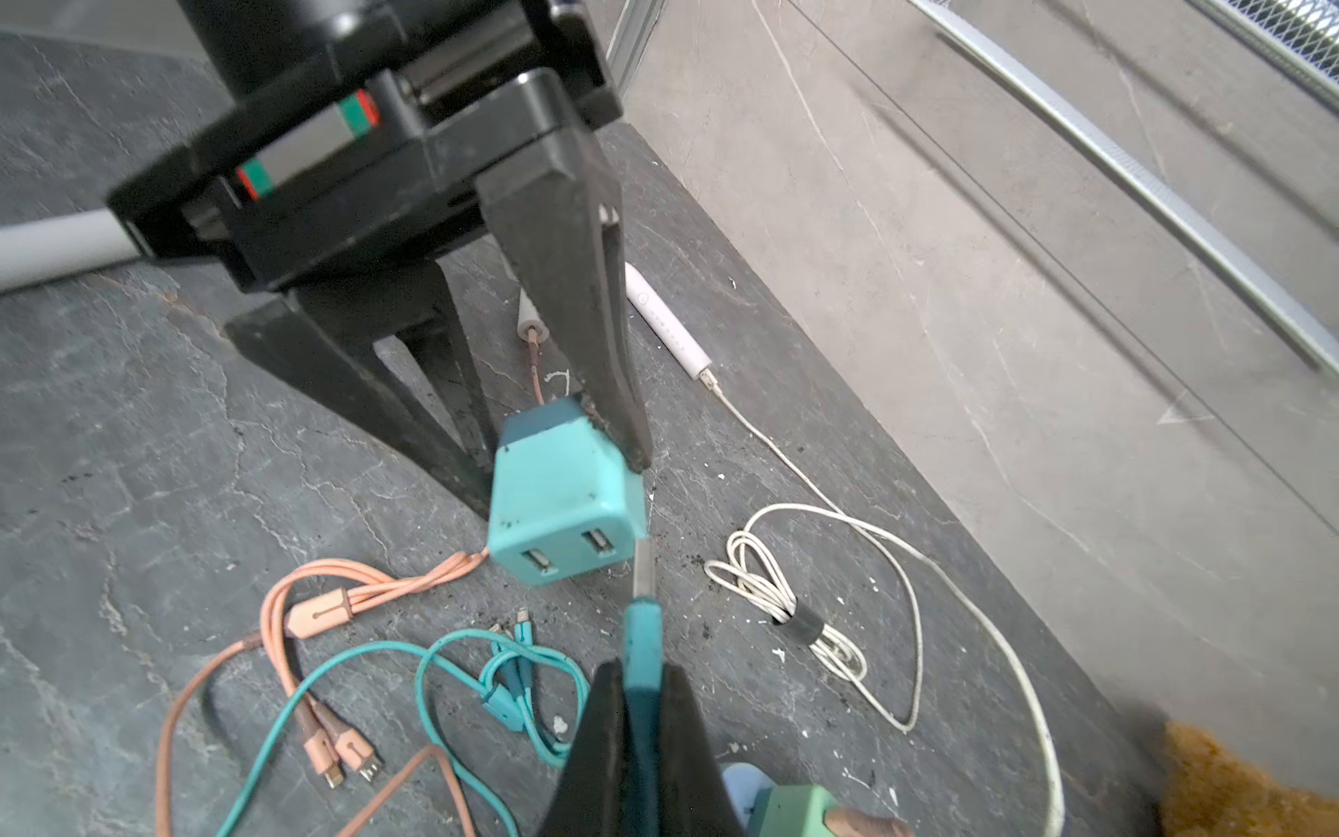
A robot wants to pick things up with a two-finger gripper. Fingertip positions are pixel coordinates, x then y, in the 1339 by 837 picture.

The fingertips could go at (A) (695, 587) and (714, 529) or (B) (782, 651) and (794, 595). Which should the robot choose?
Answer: B

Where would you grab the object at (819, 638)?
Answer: [[752, 638], [809, 598]]

